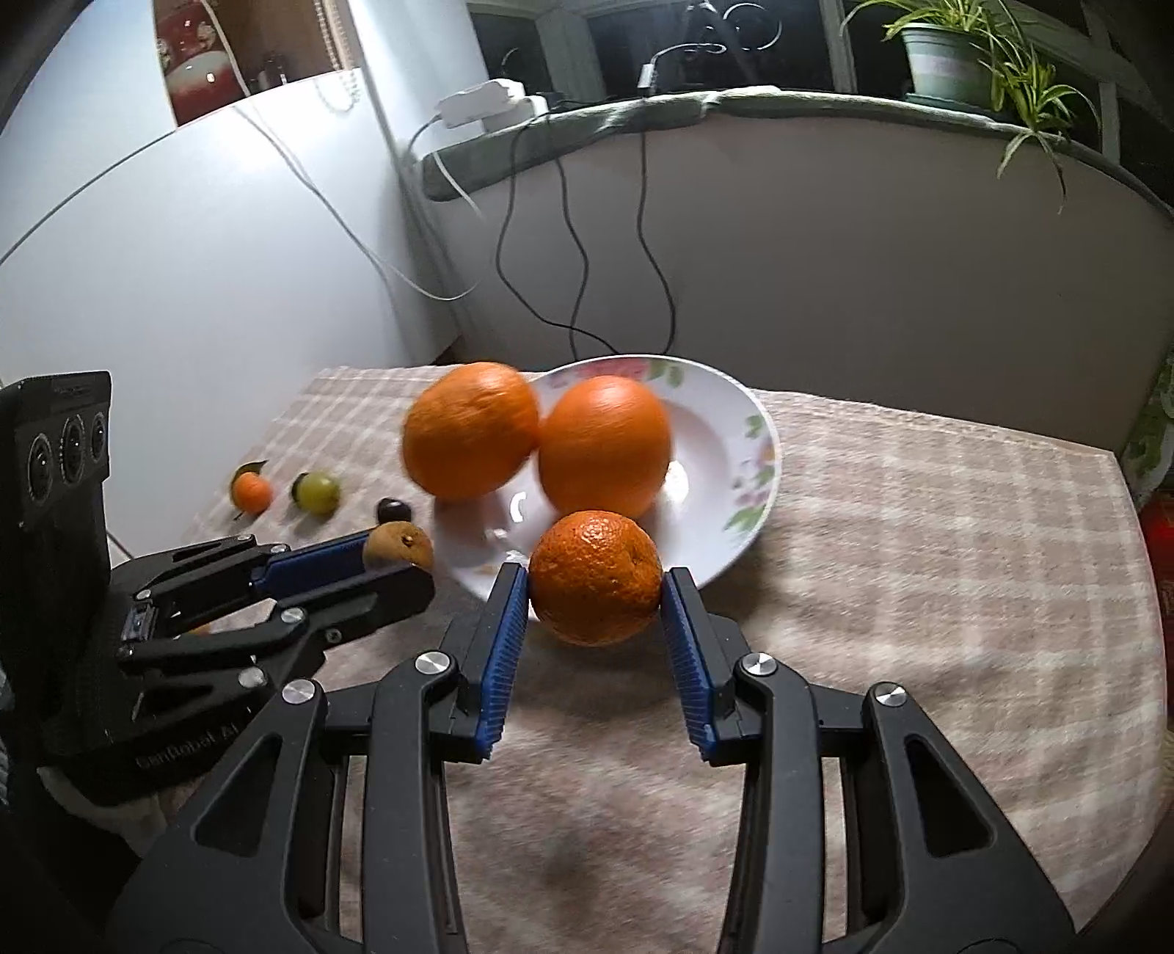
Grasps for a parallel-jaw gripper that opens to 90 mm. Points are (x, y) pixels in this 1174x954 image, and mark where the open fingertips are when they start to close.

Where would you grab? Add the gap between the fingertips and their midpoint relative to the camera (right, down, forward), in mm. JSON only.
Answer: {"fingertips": [[298, 522], [349, 474]], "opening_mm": 56, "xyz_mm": [-200, 26, 297]}

